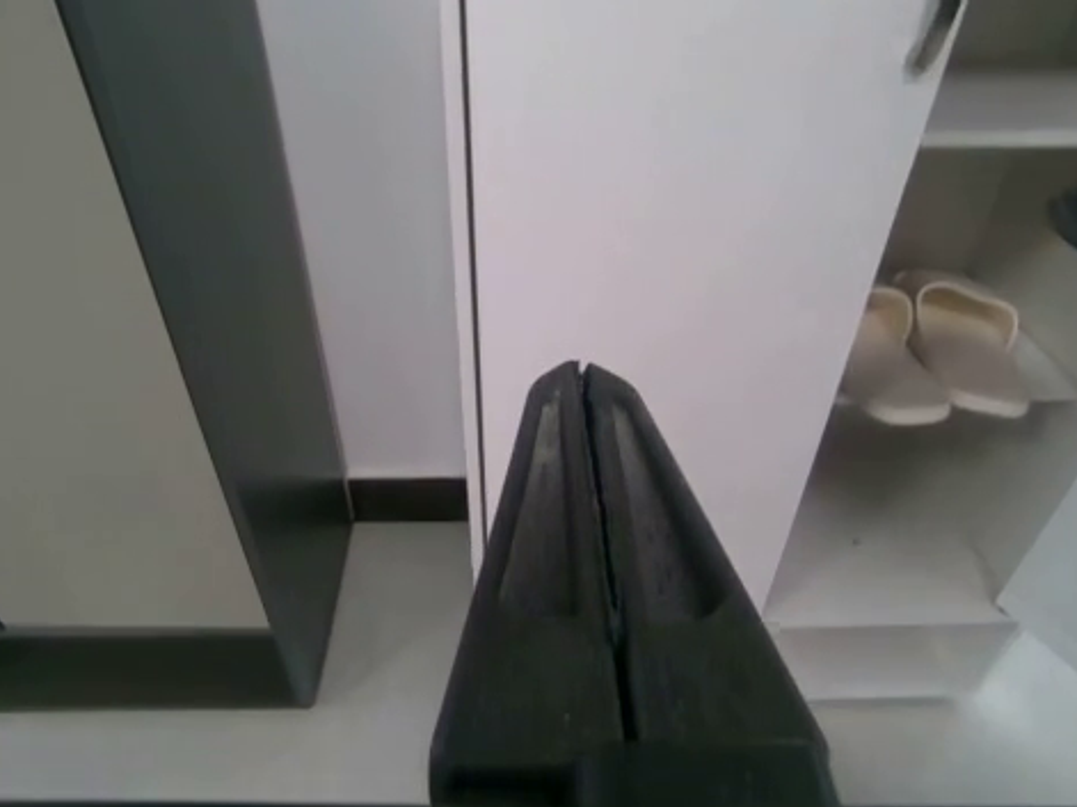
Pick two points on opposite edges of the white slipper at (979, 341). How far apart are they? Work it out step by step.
Physical size ≈ 8.4 cm
Endpoints: (913, 350), (1017, 336)
Apparent size = √((1017 - 913)² + (350 - 336)²) = 105 px
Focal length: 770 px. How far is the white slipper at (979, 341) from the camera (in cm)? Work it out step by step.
Distance from the camera = focal length × physical size / apparent size = 770 × 8.4 / 105 = 61.6 cm
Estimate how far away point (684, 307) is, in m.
0.47
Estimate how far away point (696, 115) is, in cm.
39.2
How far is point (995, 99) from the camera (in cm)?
52.5
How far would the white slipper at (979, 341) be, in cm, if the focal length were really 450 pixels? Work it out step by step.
Distance from the camera = focal length × physical size / apparent size = 450 × 8.4 / 105 = 36.0 cm
